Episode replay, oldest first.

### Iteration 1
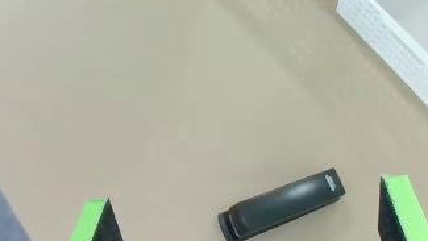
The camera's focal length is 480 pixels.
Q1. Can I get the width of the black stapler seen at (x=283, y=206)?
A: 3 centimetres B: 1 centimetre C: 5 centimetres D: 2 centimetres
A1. A


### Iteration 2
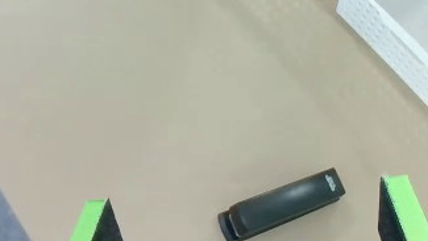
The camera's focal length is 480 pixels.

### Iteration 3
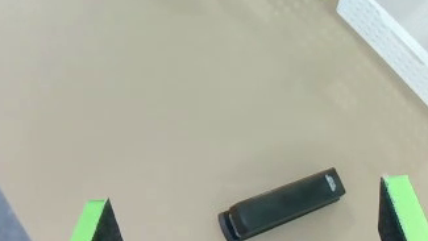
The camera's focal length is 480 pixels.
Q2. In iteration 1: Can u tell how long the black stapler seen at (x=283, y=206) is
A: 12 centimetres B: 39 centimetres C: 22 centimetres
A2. A

